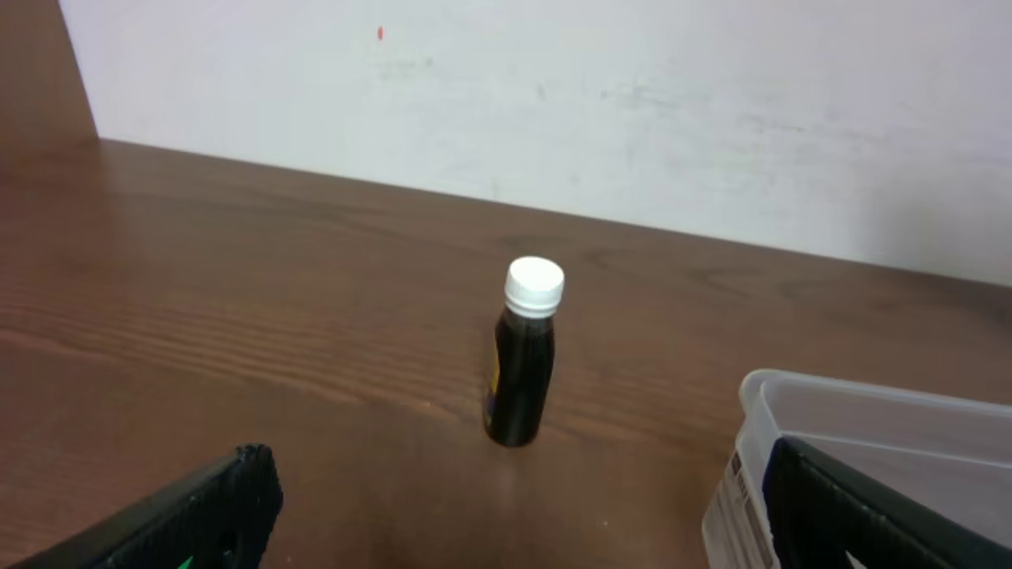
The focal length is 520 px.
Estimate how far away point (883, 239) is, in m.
0.596
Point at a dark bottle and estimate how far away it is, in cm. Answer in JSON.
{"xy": [525, 334], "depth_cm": 27.0}
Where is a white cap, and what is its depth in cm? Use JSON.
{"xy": [535, 277], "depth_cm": 26.3}
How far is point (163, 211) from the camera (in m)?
0.502
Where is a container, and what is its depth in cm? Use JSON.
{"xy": [925, 441], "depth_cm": 24.7}
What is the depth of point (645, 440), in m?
0.328
